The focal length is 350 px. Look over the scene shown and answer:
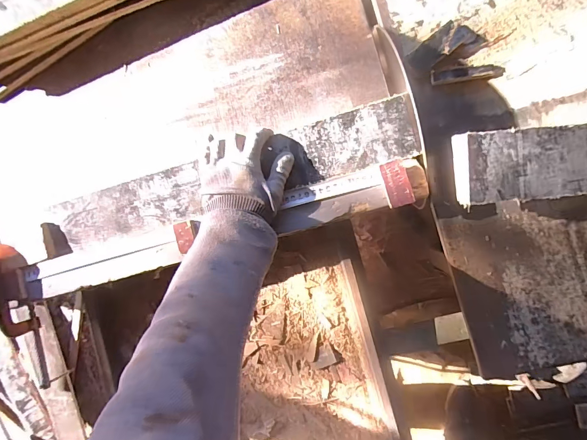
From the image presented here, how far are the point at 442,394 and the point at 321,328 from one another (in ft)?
2.78

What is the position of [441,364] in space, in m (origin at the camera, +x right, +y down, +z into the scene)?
(0.495, 0.484, 1.175)

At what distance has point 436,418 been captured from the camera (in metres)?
1.17

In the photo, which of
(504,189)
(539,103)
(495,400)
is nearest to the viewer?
(504,189)

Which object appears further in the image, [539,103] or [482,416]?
[482,416]

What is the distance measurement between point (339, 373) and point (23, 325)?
513 millimetres

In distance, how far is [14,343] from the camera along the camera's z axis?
51.21 inches

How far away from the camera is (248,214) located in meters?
0.45

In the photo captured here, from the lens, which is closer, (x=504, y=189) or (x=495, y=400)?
(x=504, y=189)

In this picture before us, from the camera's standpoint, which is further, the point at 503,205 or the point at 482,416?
the point at 482,416

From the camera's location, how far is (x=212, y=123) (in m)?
0.57

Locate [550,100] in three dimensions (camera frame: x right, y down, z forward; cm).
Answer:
(36.1, -16.7, 49.3)

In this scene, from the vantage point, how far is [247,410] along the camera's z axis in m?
0.64

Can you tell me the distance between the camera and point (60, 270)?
56.1 cm

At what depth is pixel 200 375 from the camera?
278 mm

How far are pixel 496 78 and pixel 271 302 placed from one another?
1.606ft

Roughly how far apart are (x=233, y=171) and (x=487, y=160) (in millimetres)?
310

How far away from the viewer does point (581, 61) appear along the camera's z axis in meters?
0.49

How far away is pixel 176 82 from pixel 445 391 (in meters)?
1.22

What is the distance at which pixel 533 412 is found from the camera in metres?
1.10

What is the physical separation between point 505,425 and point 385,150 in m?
1.12

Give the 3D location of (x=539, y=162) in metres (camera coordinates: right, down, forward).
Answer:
(0.290, -0.067, 0.413)

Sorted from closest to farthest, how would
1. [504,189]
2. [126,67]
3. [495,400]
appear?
[504,189]
[126,67]
[495,400]
